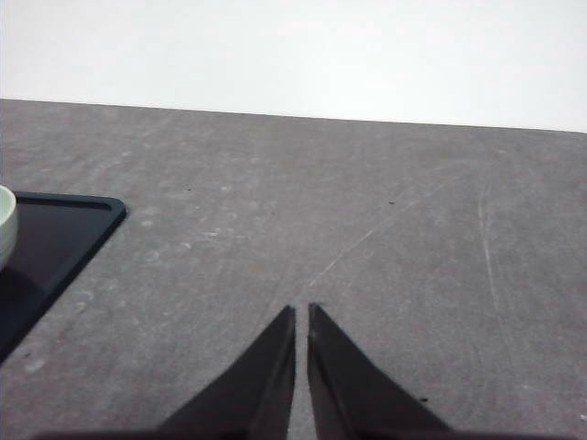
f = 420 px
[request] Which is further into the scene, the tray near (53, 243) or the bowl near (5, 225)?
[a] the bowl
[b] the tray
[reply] b
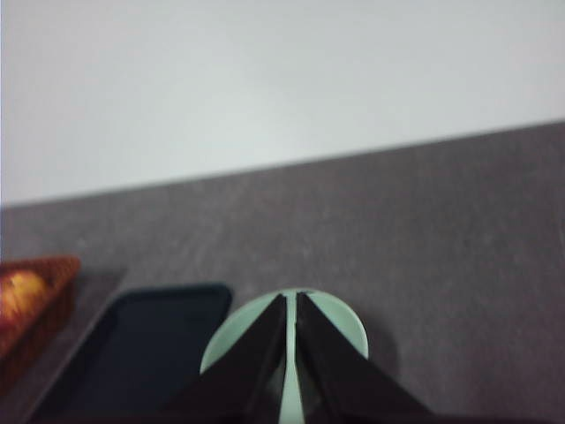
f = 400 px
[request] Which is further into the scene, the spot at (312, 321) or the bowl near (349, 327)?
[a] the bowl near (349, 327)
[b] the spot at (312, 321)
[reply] a
